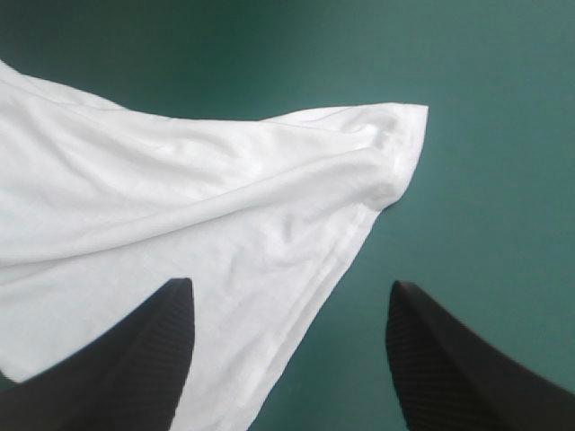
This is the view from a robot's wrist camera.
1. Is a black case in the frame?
no
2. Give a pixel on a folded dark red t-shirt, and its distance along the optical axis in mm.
I don't see the folded dark red t-shirt anywhere in the frame.
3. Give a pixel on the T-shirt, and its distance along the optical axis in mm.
(179, 206), 364 millimeters
